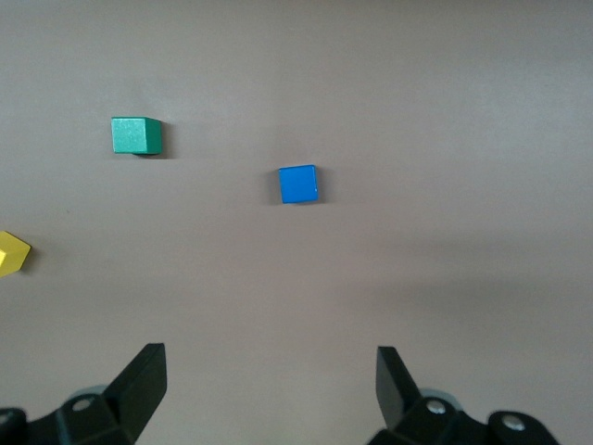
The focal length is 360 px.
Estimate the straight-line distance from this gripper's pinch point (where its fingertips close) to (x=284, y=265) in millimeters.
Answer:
410

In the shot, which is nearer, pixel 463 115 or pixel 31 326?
pixel 463 115

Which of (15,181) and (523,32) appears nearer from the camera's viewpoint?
(523,32)

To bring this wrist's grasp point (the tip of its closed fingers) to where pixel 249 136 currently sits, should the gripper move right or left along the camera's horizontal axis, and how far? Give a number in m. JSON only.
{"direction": "left", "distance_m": 0.063}

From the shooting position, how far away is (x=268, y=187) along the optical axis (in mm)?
552

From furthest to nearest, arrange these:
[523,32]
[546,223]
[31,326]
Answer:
[31,326], [546,223], [523,32]

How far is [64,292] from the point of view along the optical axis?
0.59 meters

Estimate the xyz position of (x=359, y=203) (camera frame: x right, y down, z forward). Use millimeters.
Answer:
(92, -31, 551)

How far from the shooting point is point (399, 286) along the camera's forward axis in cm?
57.2

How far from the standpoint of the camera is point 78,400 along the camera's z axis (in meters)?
0.11

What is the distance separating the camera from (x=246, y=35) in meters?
0.51

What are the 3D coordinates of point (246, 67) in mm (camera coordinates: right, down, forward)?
(-76, -229, 521)

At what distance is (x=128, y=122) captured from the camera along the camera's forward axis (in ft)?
1.62

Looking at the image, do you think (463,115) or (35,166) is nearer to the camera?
(463,115)

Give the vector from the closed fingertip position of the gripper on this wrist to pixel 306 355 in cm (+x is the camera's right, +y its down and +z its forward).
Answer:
(2.3, 16.1, 43.7)

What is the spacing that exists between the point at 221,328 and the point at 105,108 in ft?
1.28

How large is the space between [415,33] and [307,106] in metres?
0.18

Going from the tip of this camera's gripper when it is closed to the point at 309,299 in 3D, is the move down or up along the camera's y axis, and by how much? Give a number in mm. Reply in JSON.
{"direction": "down", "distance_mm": 63}

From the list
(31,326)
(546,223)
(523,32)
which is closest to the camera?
(523,32)

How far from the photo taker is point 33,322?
1.991 ft

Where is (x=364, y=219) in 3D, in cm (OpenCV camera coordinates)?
(10.2, -0.7, 55.5)

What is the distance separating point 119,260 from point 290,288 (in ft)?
0.92

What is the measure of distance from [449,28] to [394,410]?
0.54 m

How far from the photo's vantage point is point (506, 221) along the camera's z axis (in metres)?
0.55

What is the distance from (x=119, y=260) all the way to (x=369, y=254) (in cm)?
40.4

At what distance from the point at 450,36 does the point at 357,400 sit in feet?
1.93

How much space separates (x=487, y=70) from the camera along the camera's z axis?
20.09 inches
